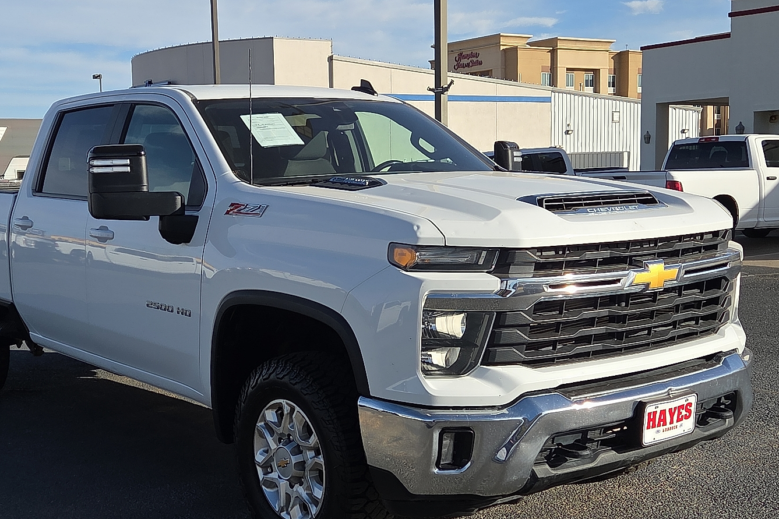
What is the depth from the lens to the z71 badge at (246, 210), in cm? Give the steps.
Opposite edges: (227, 208), (264, 211)
Actual size across the line of sight: about 14.6 cm
Size in pixels = sqrt((264 - 227)^2 + (211 - 208)^2) = 37 px
Focal length: about 1050 px
Depth = focal length * actual size / size in pixels = 1050 * 14.6 / 37 = 414.3 cm
